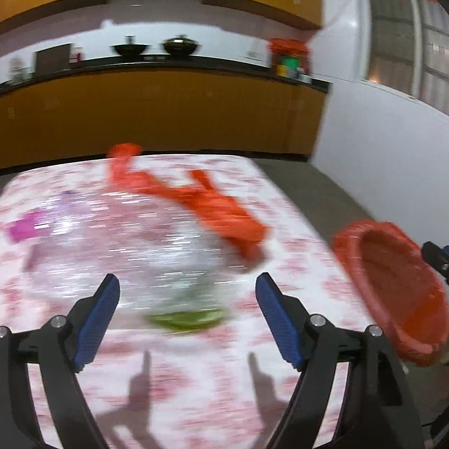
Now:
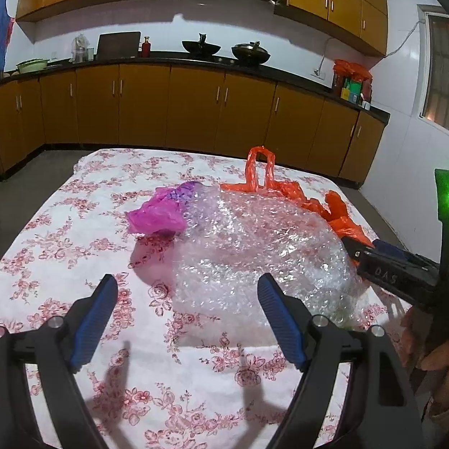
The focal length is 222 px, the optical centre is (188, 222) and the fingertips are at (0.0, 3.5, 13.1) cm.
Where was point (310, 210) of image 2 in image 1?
[148, 193]
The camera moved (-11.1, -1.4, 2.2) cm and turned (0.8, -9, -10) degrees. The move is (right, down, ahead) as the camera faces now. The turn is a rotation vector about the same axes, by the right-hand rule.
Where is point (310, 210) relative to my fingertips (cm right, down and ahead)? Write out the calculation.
Same point in image 1: (148, 193)
Lens distortion: too large to triangulate
Estimated depth ≈ 19.3 cm
Right of the camera ≈ 11.9 cm
Down from the camera ≈ -1.1 cm
From the fingertips = (right, down, depth) − fingertips = (11.9, -1.1, 19.3) − (0.0, 3.5, 13.1) = (11.9, -4.6, 6.2) cm
Is that point where the fingertips would close? no
